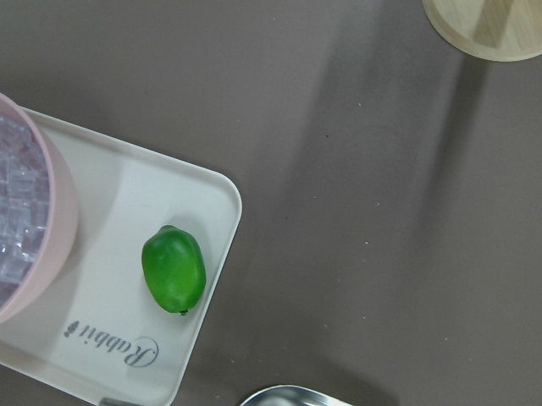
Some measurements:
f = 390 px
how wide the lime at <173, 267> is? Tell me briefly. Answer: The real-world width of the lime at <173, 267> is close to 49 millimetres.
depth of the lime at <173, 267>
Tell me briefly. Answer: The lime at <173, 267> sits 311 millimetres from the camera.
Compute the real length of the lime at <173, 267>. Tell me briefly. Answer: The overall length of the lime at <173, 267> works out to 75 millimetres.
